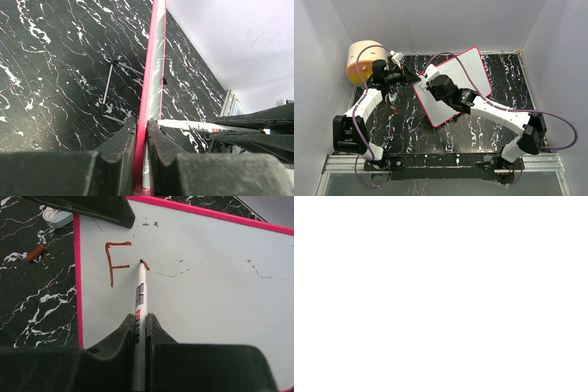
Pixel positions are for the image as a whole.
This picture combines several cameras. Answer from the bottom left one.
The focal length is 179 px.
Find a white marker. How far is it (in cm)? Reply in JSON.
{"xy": [141, 295], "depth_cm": 15.4}
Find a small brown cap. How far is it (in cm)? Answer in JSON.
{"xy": [36, 253], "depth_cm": 35.5}
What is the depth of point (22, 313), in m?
0.337
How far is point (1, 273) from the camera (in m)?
0.343
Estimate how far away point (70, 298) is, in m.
0.359
